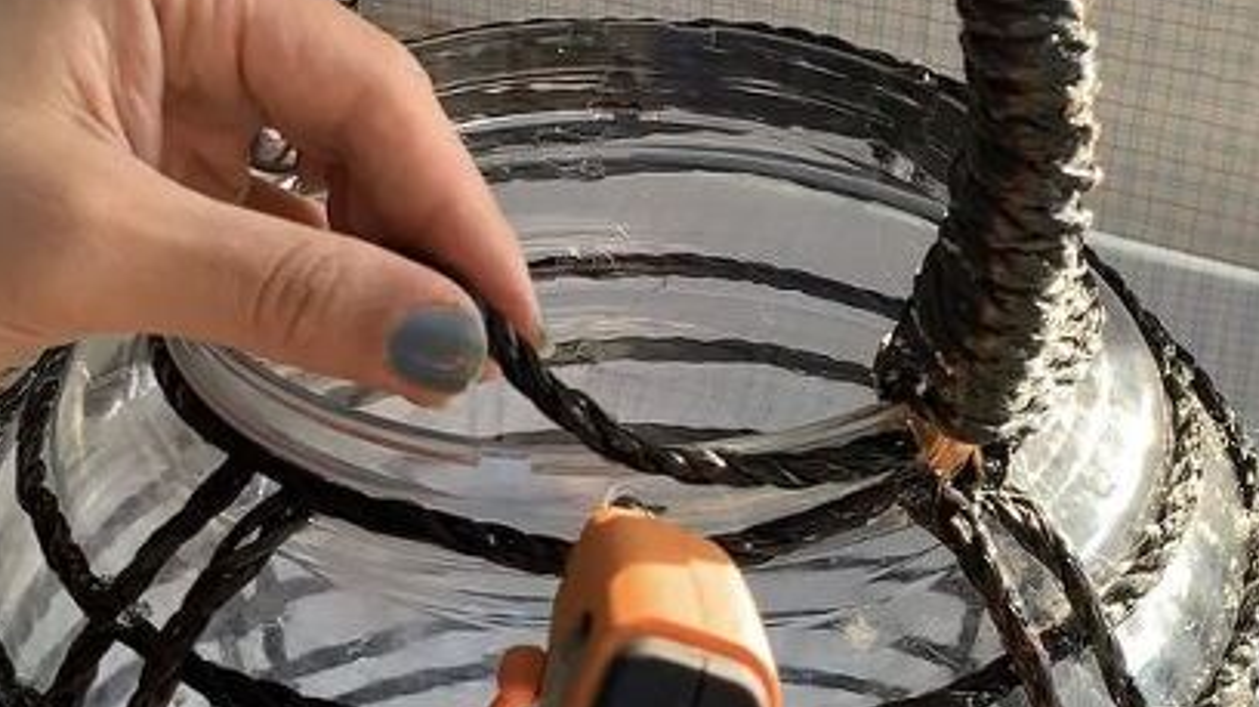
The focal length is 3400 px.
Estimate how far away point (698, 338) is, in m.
0.649
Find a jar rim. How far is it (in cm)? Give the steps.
Pixel: (606, 84)
Endpoints: (248, 436), (865, 47)
Size in pixels = √((865 − 248)² + (436 − 47)²) = 729 px
Physical size ≈ 13.0 cm
Depth = focal length × physical size ÷ size in pixels = 3400 × 13.0 ÷ 729 = 60.6 cm
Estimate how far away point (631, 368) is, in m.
0.648
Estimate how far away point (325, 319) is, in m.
0.478
